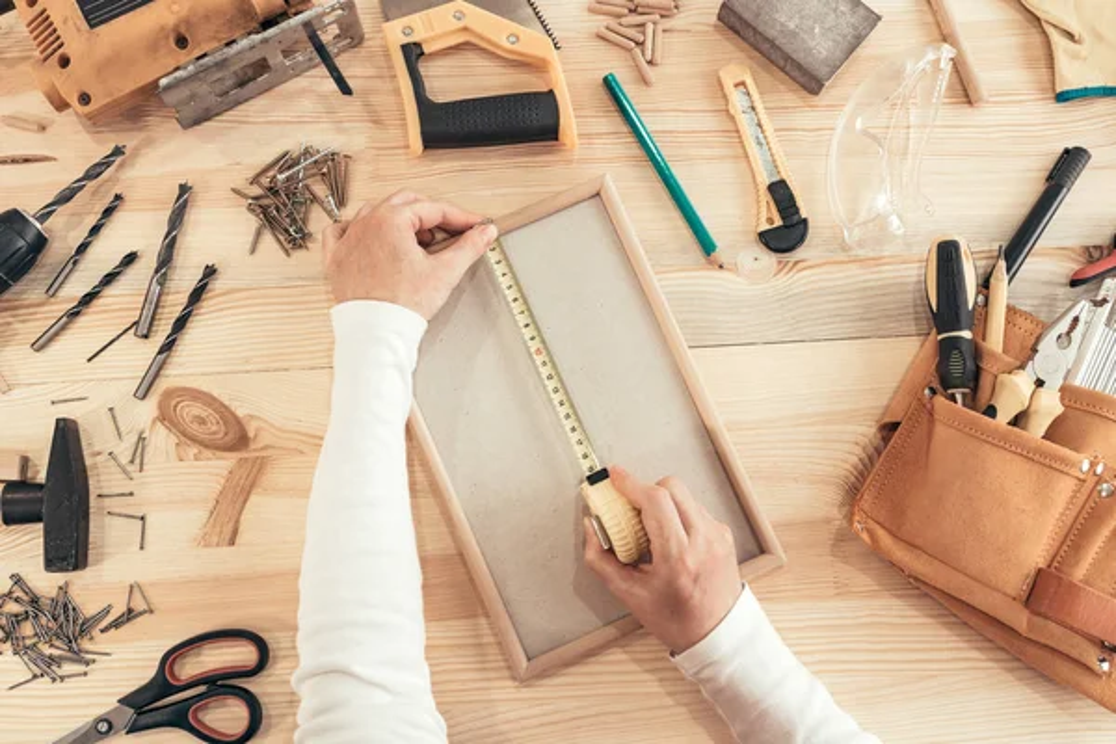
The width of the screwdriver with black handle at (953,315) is 3cm.
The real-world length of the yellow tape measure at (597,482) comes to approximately 25cm.
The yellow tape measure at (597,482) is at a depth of 79cm.
